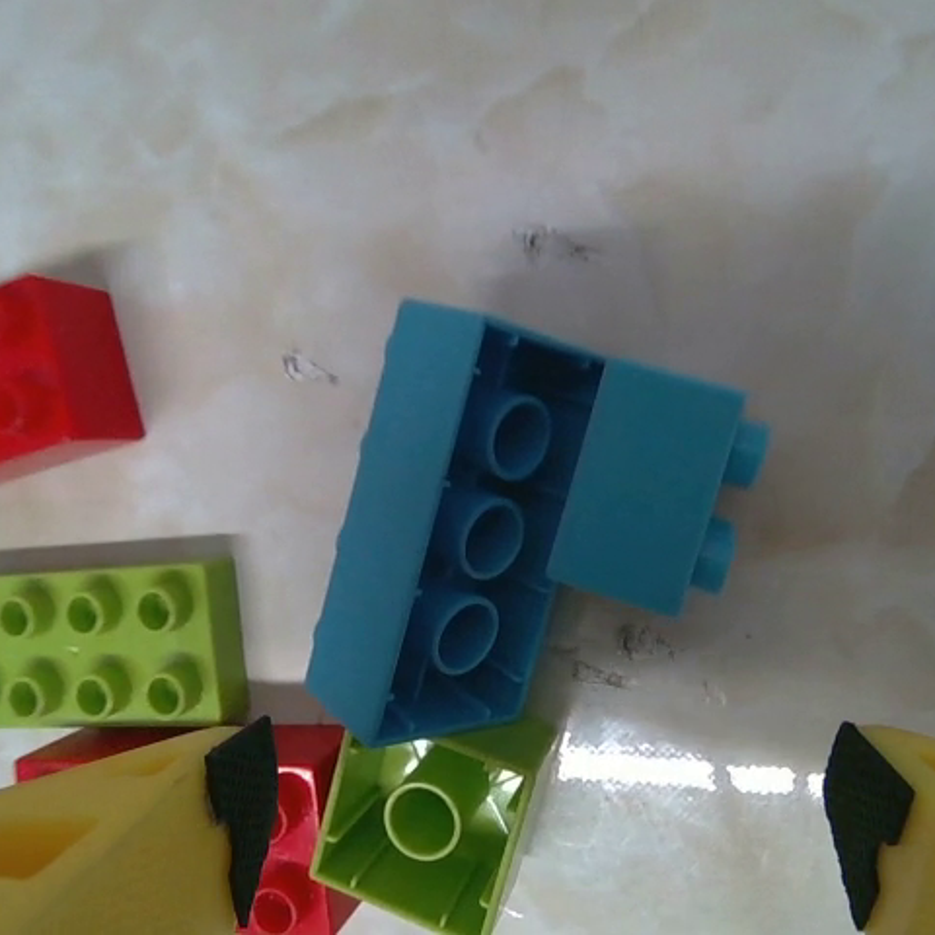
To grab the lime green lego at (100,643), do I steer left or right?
Left for the lime green lego at (100,643).
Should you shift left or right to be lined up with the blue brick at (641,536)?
Right for the blue brick at (641,536).
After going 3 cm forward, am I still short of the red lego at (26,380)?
yes
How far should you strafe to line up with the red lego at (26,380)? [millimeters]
Looks like 97 mm to the left.
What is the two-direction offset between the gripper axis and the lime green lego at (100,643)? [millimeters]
It's 88 mm to the left and 23 mm down in the gripper's frame.
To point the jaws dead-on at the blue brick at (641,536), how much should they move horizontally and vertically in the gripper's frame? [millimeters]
To center the blue brick at (641,536) on the tool axis, the gripper moves 13 mm to the right and 20 mm up.
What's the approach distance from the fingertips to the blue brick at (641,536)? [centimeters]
It's 2.1 cm.
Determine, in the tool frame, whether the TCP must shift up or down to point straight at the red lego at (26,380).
For pointing at the red lego at (26,380), the required vertical shift in the gripper's frame is up.
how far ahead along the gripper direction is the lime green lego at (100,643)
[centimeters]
Close to 5.2 cm.
